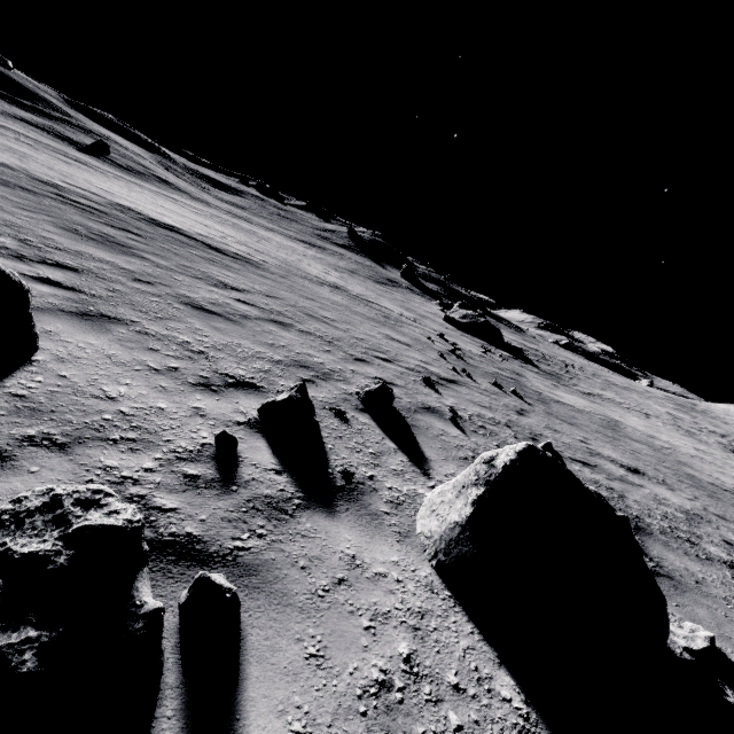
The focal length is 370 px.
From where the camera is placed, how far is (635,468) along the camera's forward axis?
1040 centimetres

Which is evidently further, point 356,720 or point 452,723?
point 452,723

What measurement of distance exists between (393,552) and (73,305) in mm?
5186

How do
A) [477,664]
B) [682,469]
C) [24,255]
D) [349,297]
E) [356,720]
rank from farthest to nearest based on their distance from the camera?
[349,297] → [682,469] → [24,255] → [477,664] → [356,720]

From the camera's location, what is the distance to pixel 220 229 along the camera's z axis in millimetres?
22562

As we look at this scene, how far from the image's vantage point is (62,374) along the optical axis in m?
3.50

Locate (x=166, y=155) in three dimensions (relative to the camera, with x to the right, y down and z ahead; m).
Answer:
(-41.55, -43.93, 76.19)

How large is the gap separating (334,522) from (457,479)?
1299 millimetres

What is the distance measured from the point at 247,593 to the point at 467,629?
168 centimetres

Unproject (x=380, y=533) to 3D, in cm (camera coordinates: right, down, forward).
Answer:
(12, 152, 335)

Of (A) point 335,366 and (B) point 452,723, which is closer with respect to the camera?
(B) point 452,723

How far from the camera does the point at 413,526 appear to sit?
3664 mm

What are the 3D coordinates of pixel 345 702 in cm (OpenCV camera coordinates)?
(-11, 179, 196)

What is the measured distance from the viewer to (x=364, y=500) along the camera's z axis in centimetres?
372

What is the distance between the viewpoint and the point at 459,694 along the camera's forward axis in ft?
7.45

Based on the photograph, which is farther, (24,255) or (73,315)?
(24,255)

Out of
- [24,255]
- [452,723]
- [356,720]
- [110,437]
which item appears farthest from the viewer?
[24,255]

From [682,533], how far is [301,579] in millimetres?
8025

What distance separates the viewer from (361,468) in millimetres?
4285

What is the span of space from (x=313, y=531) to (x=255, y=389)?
2.50m

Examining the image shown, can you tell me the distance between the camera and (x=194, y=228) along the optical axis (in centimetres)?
1791

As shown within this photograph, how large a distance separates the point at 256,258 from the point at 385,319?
6.85 metres

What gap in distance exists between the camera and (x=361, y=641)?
231 centimetres
